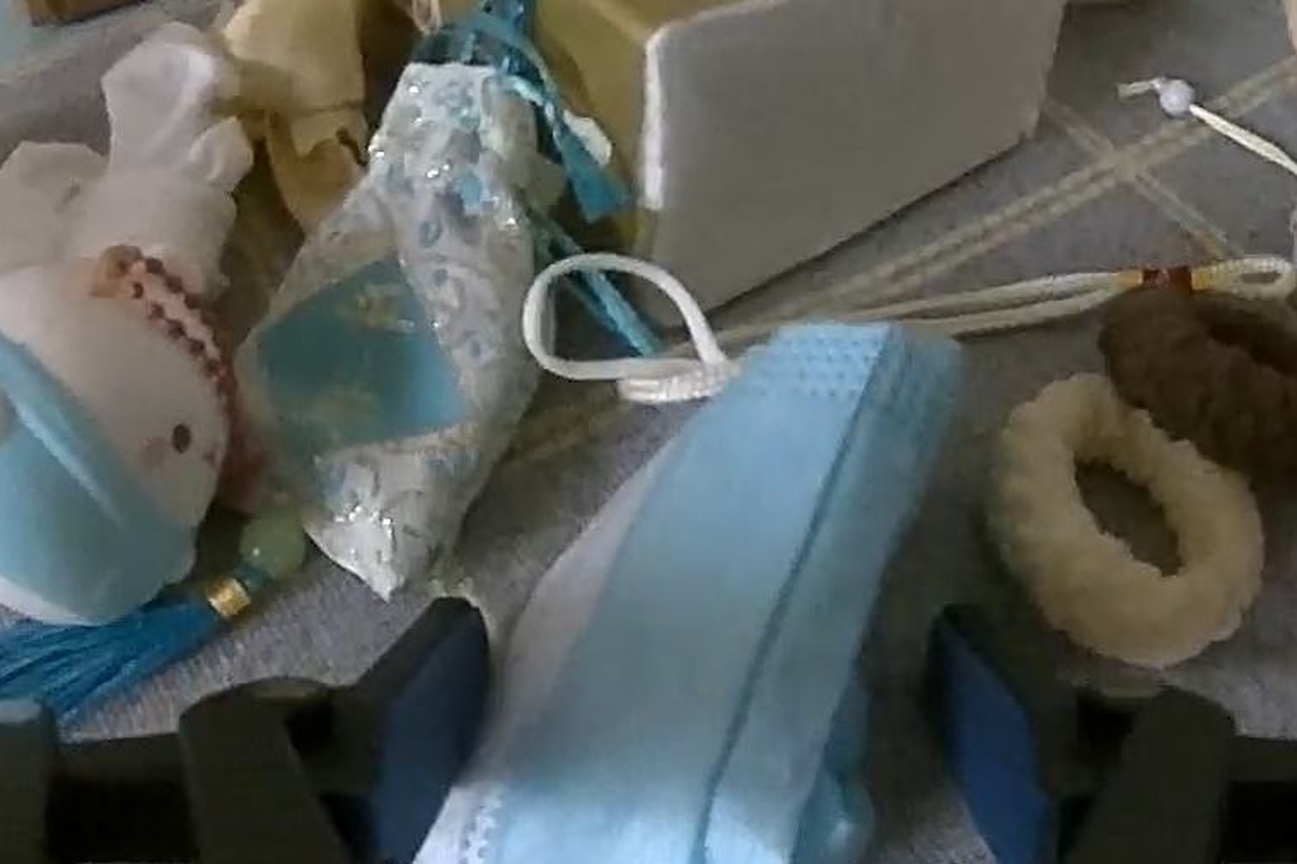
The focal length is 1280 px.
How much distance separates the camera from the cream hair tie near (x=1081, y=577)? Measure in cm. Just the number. 16
